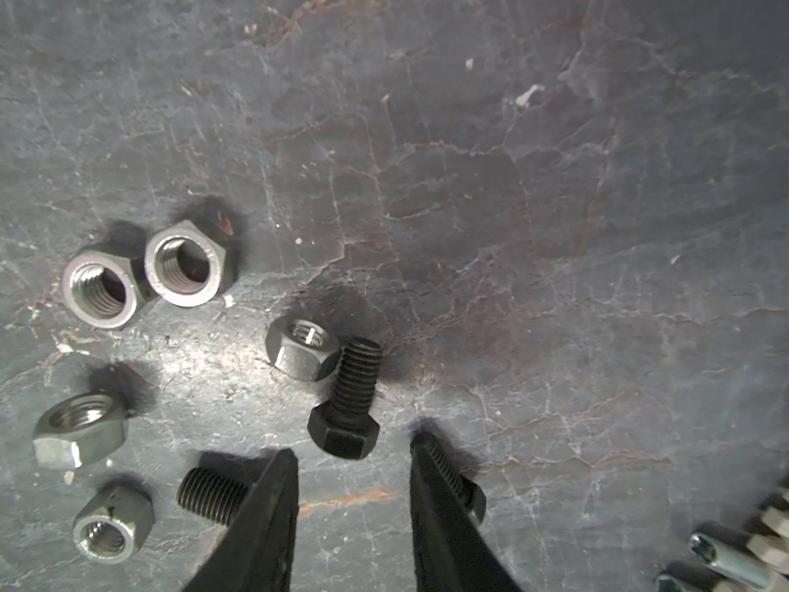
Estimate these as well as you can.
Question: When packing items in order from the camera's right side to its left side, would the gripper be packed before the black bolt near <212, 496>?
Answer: Yes.

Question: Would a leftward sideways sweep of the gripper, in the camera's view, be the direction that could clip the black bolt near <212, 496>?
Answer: Yes.

